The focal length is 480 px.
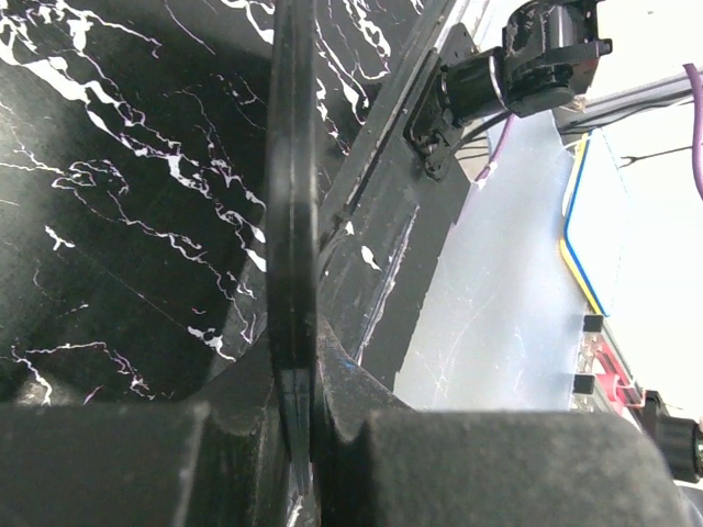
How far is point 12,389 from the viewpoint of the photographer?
0.670ft

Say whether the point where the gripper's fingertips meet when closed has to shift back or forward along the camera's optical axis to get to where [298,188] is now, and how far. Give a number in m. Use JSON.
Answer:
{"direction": "back", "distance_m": 0.085}

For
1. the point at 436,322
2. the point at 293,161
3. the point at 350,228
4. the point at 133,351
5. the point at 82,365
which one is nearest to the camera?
the point at 293,161

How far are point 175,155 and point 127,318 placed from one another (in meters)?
0.102

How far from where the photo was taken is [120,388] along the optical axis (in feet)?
0.792

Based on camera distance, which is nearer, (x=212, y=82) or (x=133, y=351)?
(x=133, y=351)

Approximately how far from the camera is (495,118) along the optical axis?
0.531m

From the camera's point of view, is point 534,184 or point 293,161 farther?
point 534,184

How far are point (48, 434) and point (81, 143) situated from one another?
0.252 metres

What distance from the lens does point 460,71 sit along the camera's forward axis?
19.17 inches

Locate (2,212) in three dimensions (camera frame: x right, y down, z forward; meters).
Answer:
(-0.164, -0.024, 0.207)

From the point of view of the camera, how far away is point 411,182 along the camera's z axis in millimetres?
466

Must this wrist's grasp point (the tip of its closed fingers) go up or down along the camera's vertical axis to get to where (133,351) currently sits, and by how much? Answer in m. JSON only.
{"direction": "down", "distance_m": 0.029}

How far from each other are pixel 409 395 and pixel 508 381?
0.201 m

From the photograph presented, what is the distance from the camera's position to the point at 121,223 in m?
0.250

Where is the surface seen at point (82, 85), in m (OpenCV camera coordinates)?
(-0.144, -0.096, 0.241)

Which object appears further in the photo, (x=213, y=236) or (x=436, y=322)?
(x=436, y=322)

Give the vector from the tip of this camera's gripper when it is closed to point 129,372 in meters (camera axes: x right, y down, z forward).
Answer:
(-0.104, 0.040, 0.097)

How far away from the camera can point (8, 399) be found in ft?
0.664

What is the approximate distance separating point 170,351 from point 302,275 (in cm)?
22.7

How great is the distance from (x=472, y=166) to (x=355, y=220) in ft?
0.711

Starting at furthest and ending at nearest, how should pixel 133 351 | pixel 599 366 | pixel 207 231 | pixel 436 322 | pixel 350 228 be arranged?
pixel 599 366
pixel 436 322
pixel 350 228
pixel 207 231
pixel 133 351

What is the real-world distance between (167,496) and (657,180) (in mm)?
3403

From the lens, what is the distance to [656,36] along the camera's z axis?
41.3cm

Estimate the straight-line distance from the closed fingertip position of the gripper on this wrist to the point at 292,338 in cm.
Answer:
7.8

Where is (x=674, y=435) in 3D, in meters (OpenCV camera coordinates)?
(0.581, 0.310, 0.904)

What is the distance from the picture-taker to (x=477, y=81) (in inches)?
18.73
